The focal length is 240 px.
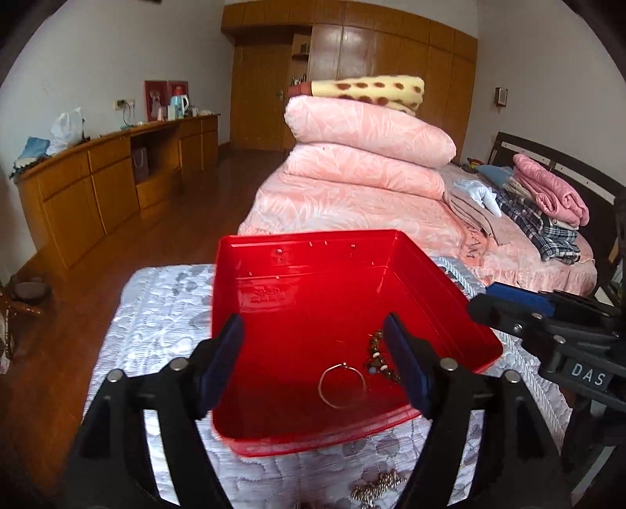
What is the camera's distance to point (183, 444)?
3.9cm

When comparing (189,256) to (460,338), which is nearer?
(460,338)

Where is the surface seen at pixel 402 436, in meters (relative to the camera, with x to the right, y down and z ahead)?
(0.076, 0.157, 0.158)

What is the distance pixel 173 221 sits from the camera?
1.386 m

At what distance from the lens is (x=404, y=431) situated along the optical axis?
16.2 centimetres

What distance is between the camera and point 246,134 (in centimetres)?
345.3

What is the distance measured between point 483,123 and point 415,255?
3223 mm

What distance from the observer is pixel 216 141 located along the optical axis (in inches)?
92.85

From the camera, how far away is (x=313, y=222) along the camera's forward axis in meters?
0.691

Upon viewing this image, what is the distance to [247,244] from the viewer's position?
0.283 m

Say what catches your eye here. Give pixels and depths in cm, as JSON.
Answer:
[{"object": "red tray", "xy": [305, 250], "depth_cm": 31.1}]

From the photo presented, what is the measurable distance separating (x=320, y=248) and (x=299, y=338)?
0.122 metres

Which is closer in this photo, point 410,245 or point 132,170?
point 410,245

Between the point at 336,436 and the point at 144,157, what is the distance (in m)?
1.939

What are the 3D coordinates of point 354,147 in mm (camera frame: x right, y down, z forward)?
(141, -394, 794)

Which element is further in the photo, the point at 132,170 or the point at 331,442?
the point at 132,170

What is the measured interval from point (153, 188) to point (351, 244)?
1.745 meters

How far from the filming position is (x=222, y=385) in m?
0.079
